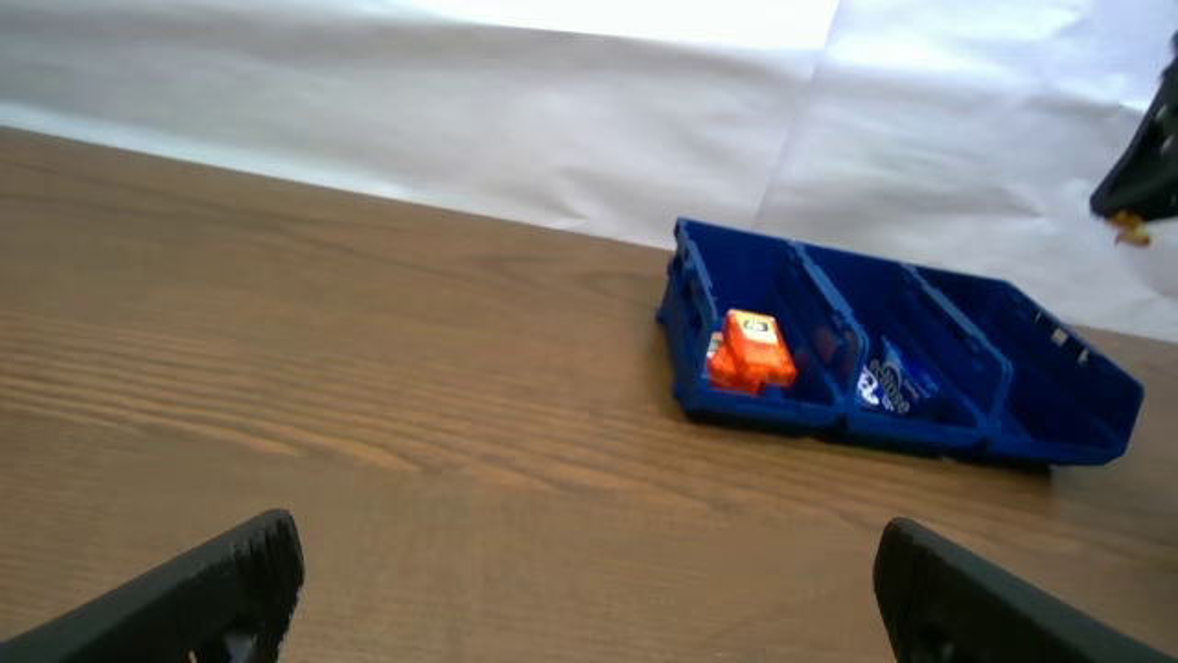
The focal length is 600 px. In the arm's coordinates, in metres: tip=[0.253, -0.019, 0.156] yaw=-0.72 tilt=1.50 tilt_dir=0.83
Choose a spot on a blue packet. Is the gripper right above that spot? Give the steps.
Blue packet: pixel (897, 385)
Going straight down, the gripper lands: below the image
Gap right in the image: about 0.253 m
Gap up in the image: about 0.307 m
Image right, in the arm's axes = (cos(yaw), sin(yaw)) = (cos(-0.72), sin(-0.72)) = (0.752, -0.659)
Image up, in the arm's axes = (-sin(yaw), cos(yaw)) = (0.659, 0.752)
Move = gap right * image right + gap up * image up = 0.253 * (0.752, -0.659) + 0.307 * (0.659, 0.752) = (0.393, 0.064) m
Target = tip + move = (0.253, -0.019) + (0.393, 0.064) = (0.646, 0.045) m
Distance to move = sqrt(0.393^2 + 0.064^2) = 0.398 m
Lined up (within 0.02 m)? 0.398 >= 0.02, so no
